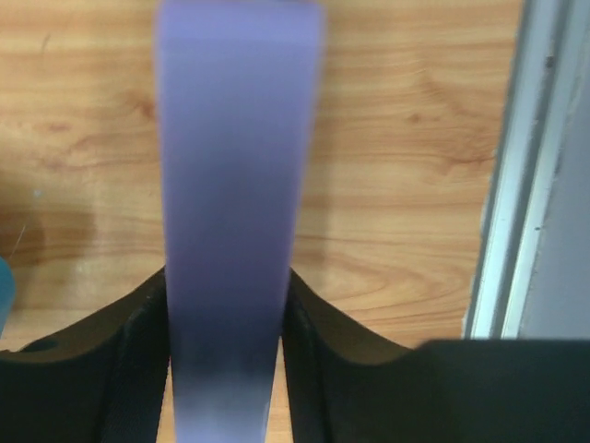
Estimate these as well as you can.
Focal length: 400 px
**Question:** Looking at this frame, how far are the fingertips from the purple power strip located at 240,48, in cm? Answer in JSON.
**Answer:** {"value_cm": 9.3}

